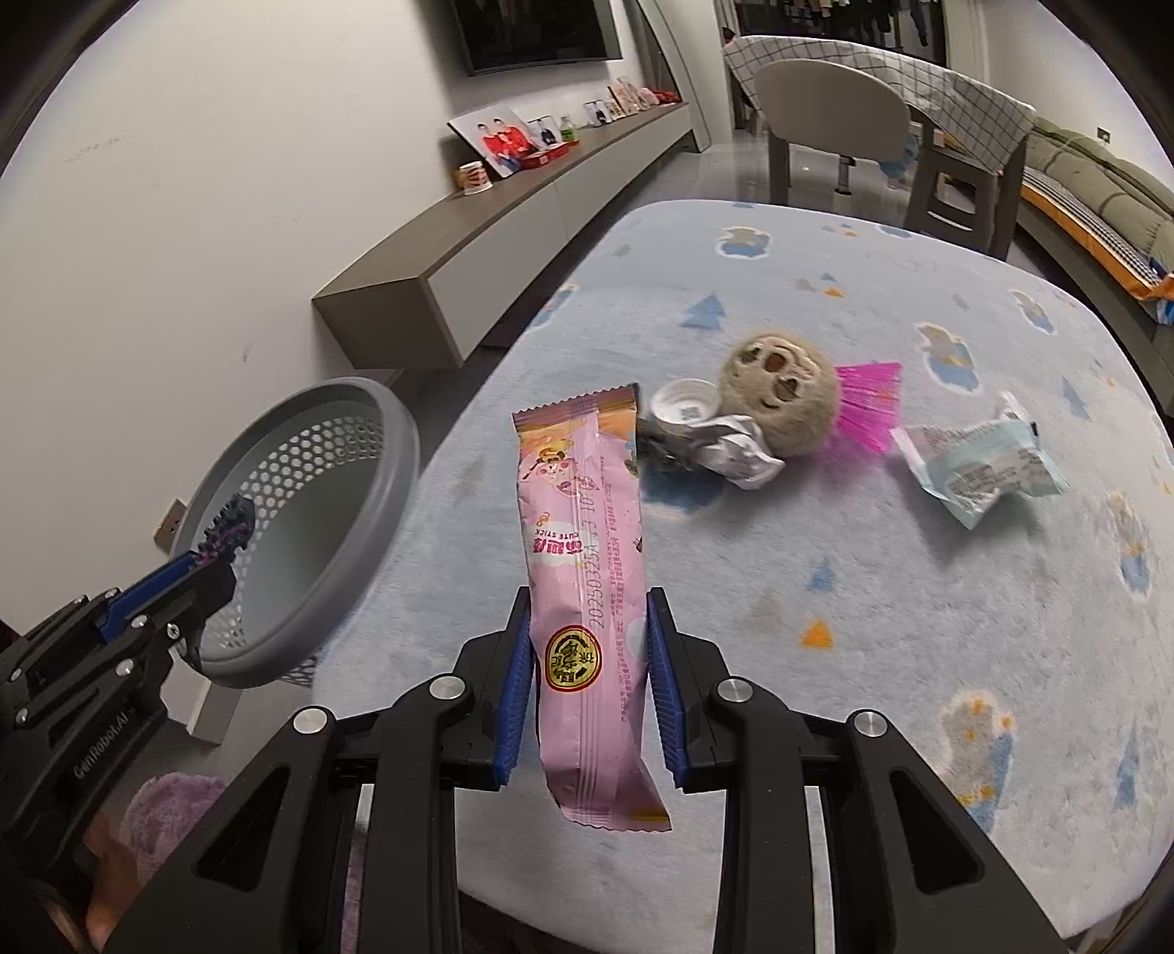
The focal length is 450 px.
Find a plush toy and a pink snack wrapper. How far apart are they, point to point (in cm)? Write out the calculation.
Plush toy: pixel (776, 379), depth ≈ 20.7 cm
Pink snack wrapper: pixel (577, 448), depth ≈ 13.2 cm
Difference across the image ≈ 10.8 cm
Depth difference = 20.7 − 13.2 = 7.5 cm
Straight-line distance = √(difference across the image² + depth difference²) = √(10.8² + 7.5²) = 13.1 cm
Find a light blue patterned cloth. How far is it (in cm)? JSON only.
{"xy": [927, 627], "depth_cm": 16.1}
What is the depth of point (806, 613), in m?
0.181
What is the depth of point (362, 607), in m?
0.224
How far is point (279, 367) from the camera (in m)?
0.703
